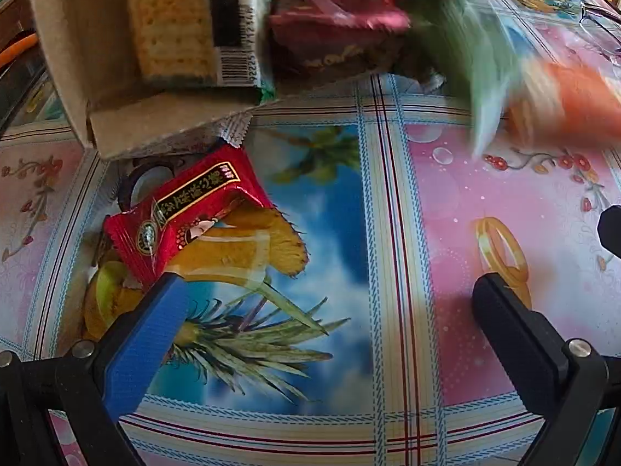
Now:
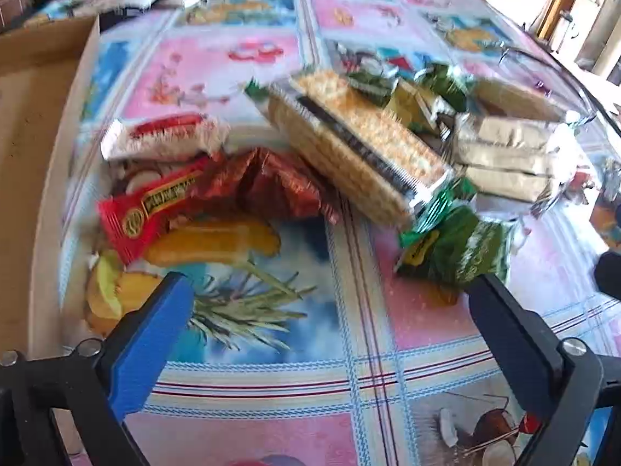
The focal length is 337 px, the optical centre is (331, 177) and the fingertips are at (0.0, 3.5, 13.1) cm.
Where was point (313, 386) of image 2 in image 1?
[330, 444]
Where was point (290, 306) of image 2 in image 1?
[312, 344]
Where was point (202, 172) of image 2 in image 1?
[222, 165]
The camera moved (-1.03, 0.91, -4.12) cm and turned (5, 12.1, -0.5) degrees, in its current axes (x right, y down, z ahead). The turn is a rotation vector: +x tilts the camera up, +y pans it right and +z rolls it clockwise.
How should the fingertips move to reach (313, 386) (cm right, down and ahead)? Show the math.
Match in image 1: (330, 444)
Lens distortion: too large to triangulate
Estimated depth ≈ 11.2 cm
Right of the camera ≈ -0.7 cm
Down from the camera ≈ 8.1 cm
Offset = (right, down, depth) - fingertips = (-0.7, 8.1, 11.2) - (0.0, 3.5, 13.1) = (-0.7, 4.6, -1.9) cm
Would closing now pinch that exact spot? no
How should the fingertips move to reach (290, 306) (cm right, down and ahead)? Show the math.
Match in image 1: (312, 344)
Lens distortion: significant, but it mostly cancels in the depth
Corrected for the turn = (312, 344) rotated by (-5, -12.1, 0.5) degrees = (234, 389)
Disparity in y = 389 - 306 = 83 px
Pixels from centre = 389 - 177 = 212 px
Depth = (focal length * move down - pixels from centre * move ahead) / disparity = (337 * 0.91 - 212 * (-4.12)) / 83 = (306.67 - (-873.44)) / 83 = 1180.11 / 83 = 14.2 cm
Right of the camera ≈ -1.8 cm
Down from the camera ≈ 5.8 cm
Offset = (right, down, depth) - fingertips = (-1.8, 5.8, 14.2) - (0.0, 3.5, 13.1) = (-1.8, 2.3, 1.1) cm
Would closing now pinch that exact spot? no
